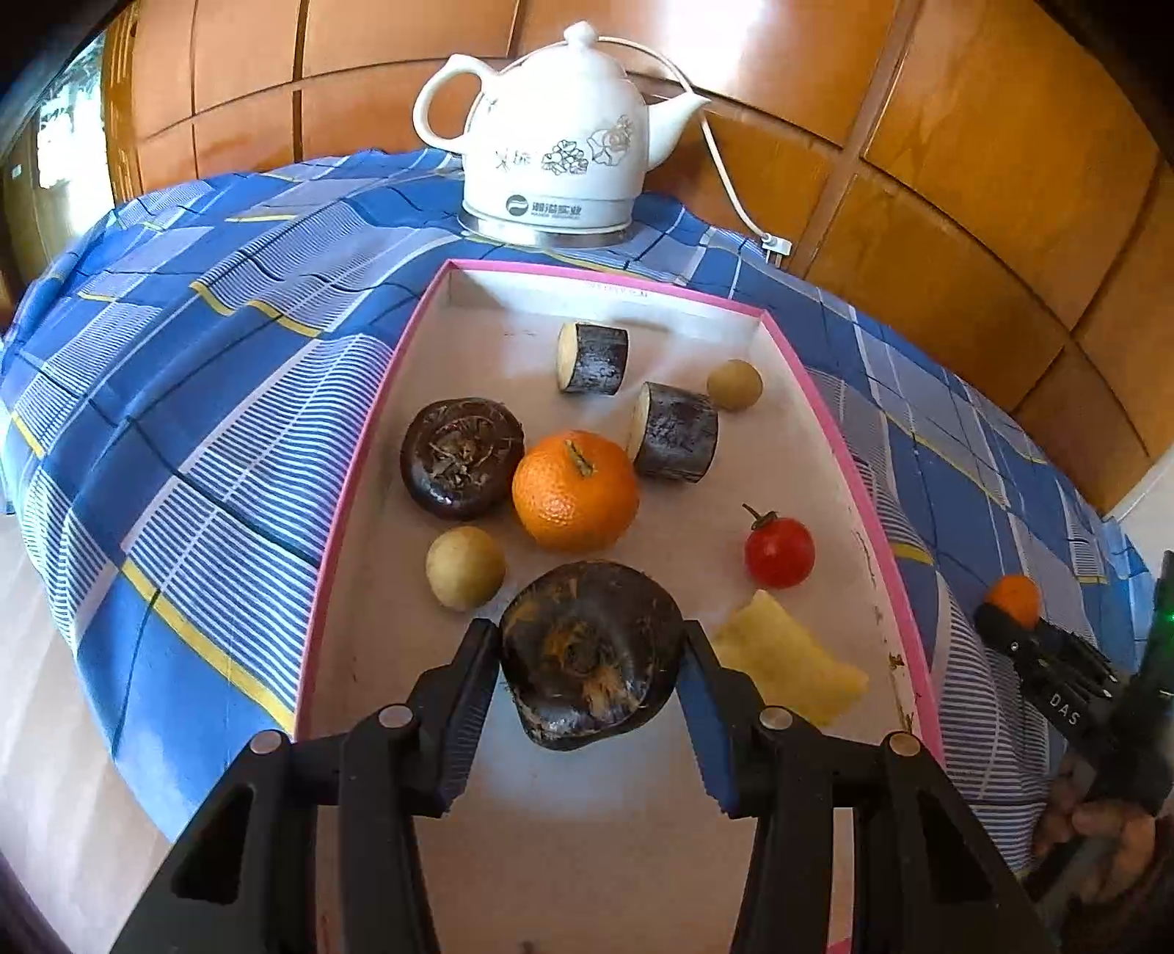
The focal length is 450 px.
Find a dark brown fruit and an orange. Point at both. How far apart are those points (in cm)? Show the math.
Dark brown fruit: at (591, 654), depth ~ 10.2 cm
Orange: at (574, 490), depth ~ 12.7 cm
Difference in the image plane ~ 3.9 cm
Depth difference = 12.7 - 10.2 = 2.5 cm
Distance = sqrt(difference in the image plane**2 + depth difference**2) = sqrt(3.9**2 + 2.5**2) = 4.6 cm
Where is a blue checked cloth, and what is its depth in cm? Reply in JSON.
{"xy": [221, 382], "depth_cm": 16.5}
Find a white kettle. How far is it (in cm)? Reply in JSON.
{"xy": [558, 162], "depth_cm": 24.8}
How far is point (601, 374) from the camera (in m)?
0.181
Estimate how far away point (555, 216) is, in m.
0.286
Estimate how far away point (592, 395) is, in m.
0.201
